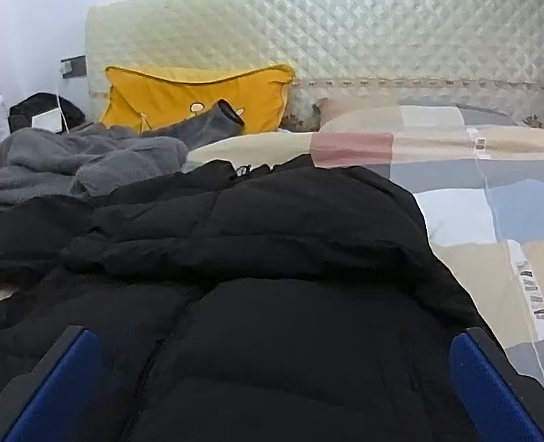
What's the camera depth reading for the spot at pixel x=190, y=213?
[A] 50 cm [B] 29 cm
=> [A]
What's the camera depth reading for the spot at pixel x=338, y=38?
[A] 178 cm [B] 121 cm [C] 82 cm
=> [B]
What's the camera depth reading for the spot at pixel x=157, y=147?
[A] 43 cm [B] 158 cm [C] 83 cm [D] 301 cm
=> [C]
What's the camera depth reading for the spot at pixel x=212, y=427?
[A] 24 cm [B] 11 cm
=> [A]
What's the camera depth reading for the spot at pixel x=254, y=260?
[A] 24 cm [B] 42 cm
=> [B]
